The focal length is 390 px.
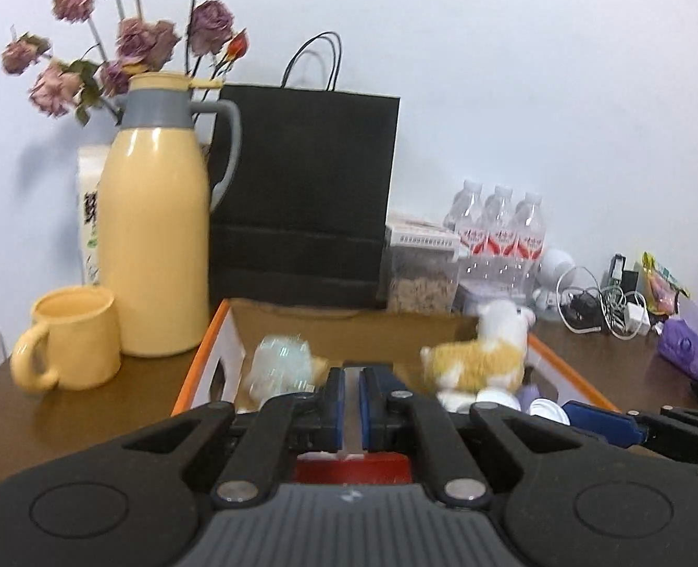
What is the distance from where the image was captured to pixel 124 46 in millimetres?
335

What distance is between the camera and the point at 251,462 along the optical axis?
0.07 m

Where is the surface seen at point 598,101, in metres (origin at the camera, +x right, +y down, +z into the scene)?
(0.519, -0.379, 0.621)

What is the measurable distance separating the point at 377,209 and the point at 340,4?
37.0 centimetres

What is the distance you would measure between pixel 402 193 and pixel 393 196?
0.059ft

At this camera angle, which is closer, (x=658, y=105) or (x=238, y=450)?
(x=238, y=450)

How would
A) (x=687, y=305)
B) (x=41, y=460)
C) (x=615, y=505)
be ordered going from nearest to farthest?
(x=615, y=505) < (x=41, y=460) < (x=687, y=305)

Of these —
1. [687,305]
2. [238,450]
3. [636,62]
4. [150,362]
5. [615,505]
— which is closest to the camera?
[615,505]

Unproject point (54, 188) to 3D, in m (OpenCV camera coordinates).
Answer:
(-0.550, -0.176, 0.558)

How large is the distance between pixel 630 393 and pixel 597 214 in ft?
1.42

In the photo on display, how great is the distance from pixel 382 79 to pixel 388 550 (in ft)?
2.15

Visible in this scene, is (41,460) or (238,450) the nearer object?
(238,450)

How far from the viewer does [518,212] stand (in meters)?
0.66

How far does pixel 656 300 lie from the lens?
26.54 inches

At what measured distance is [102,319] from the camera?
1.063 feet

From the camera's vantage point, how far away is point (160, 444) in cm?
7.5

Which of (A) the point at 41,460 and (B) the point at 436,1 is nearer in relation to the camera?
(A) the point at 41,460

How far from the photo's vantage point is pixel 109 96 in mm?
411

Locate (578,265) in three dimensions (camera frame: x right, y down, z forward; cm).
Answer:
(49.0, -3.8, 72.7)

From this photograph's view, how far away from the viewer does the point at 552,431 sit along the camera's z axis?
0.08 meters

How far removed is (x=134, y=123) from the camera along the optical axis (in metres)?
0.34

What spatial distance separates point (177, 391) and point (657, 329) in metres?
0.89

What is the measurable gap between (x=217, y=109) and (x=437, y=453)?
420 millimetres
